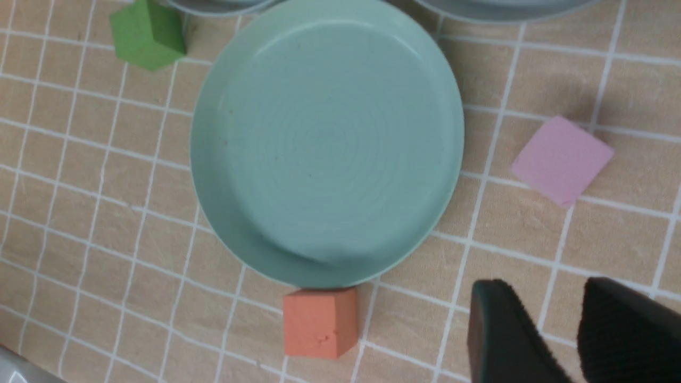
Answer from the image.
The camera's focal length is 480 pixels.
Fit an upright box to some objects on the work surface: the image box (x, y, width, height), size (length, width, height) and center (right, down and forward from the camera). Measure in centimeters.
orange block: [284, 287, 74, 72]; [3.8, 3.6, 3.4]; [-0.9, 7.8, 29.5] cm

